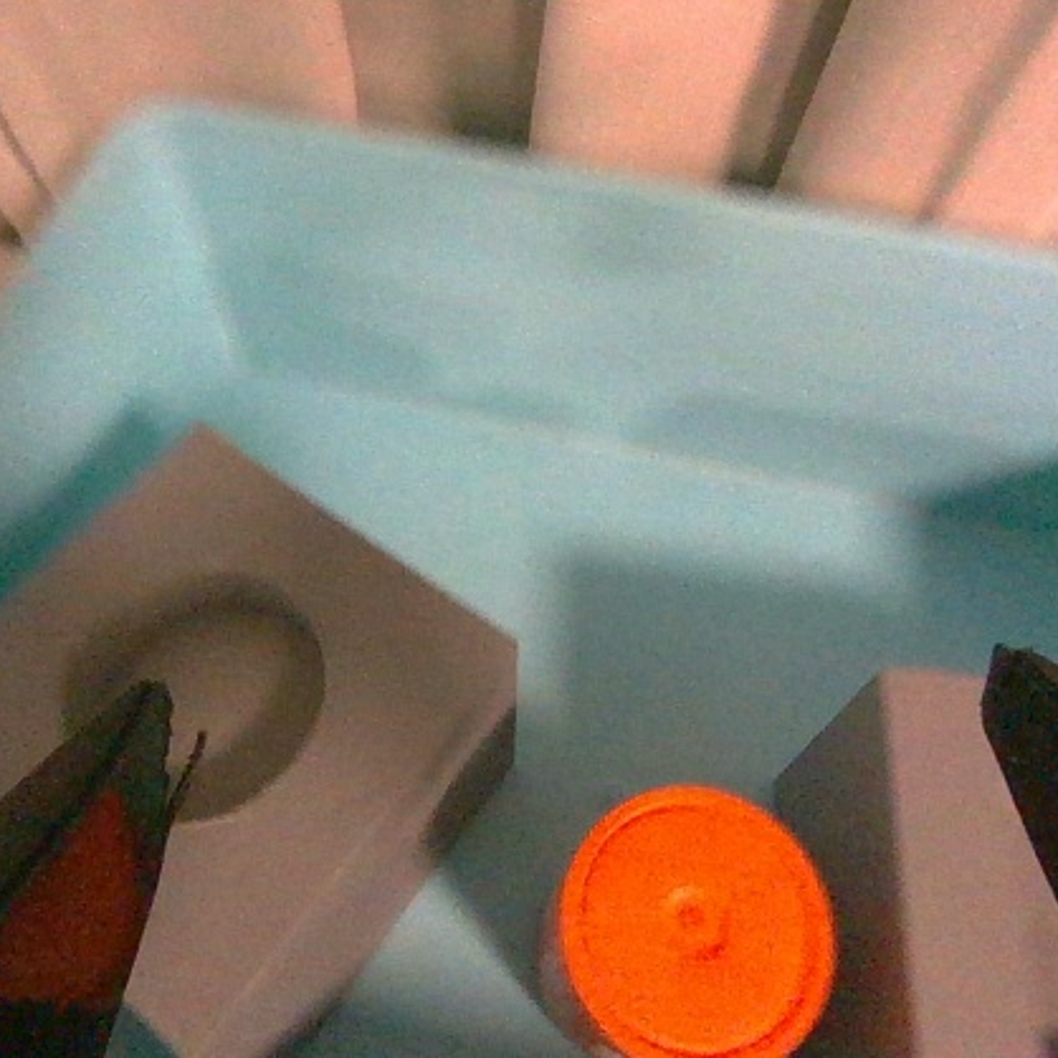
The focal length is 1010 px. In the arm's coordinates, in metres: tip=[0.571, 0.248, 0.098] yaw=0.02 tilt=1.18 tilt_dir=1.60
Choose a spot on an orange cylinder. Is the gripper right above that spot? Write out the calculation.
Orange cylinder: pixel (689, 942)
Where the gripper would land: (494, 1003)
Error right in the picture: about 0.031 m
Error up in the picture: about -0.004 m
Picture right, in the arm's axes = (cos(yaw), sin(yaw)) = (cos(0.02), sin(0.02)) = (1.000, 0.020)
Picture up, in the arm's axes = (-sin(yaw), cos(yaw)) = (-0.020, 1.000)
Move = error right * picture right + error up * picture up = 0.031 * (1.000, 0.020) + (-0.004) * (-0.020, 1.000) = (0.031, -0.003) m
Target = tip + move = (0.571, 0.248) + (0.031, -0.003) = (0.602, 0.245) m
Length of the move = sqrt(0.031^2 + (-0.003)^2) = 0.031 m
Lined up (within 0.02 m)? 0.031 >= 0.02, so no
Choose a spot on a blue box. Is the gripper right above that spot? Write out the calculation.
Blue box: pixel (750, 451)
Where the gripper would land: (494, 1003)
Error right in the picture: about 0.079 m
Error up in the picture: about 0.147 m
Picture right, in the arm's axes = (cos(yaw), sin(yaw)) = (cos(0.02), sin(0.02)) = (1.000, 0.020)
Picture up, in the arm's axes = (-sin(yaw), cos(yaw)) = (-0.020, 1.000)
Move = error right * picture right + error up * picture up = 0.079 * (1.000, 0.020) + 0.147 * (-0.020, 1.000) = (0.076, 0.149) m
Target = tip + move = (0.571, 0.248) + (0.076, 0.149) = (0.647, 0.397) m
Length of the move = sqrt(0.076^2 + 0.149^2) = 0.167 m
Lined up (within 0.02 m)? 0.167 >= 0.02, so no
